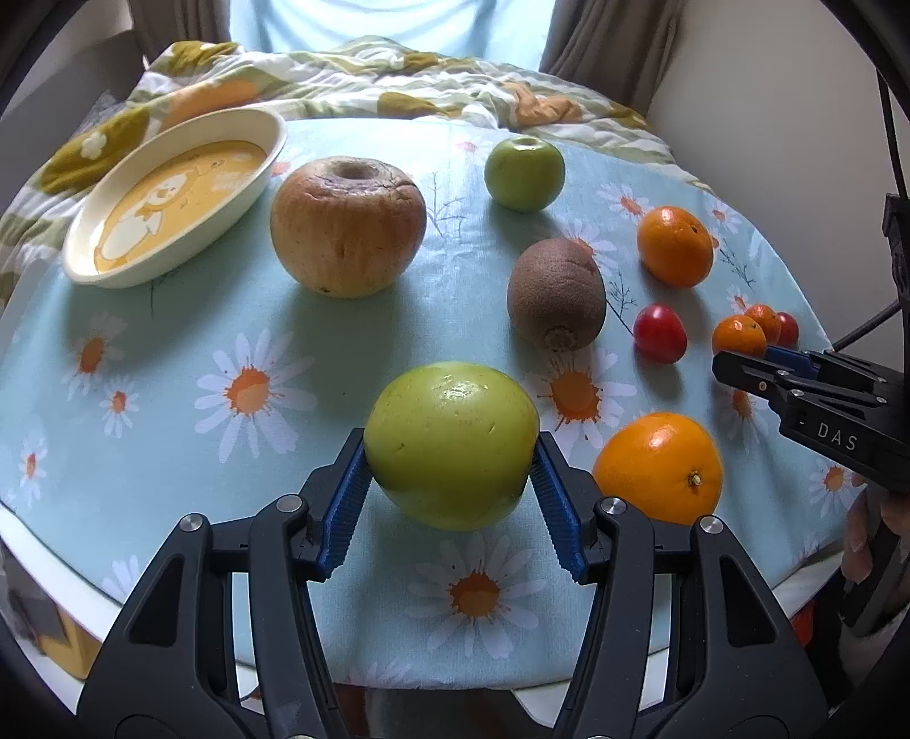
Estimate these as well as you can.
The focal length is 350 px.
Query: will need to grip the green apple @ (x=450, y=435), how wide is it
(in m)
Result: 0.049 metres
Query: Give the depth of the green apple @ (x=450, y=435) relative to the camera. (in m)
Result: 0.089 metres
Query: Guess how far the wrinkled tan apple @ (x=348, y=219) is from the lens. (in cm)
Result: 12.1 centimetres
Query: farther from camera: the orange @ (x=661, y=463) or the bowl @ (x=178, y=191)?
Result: the bowl
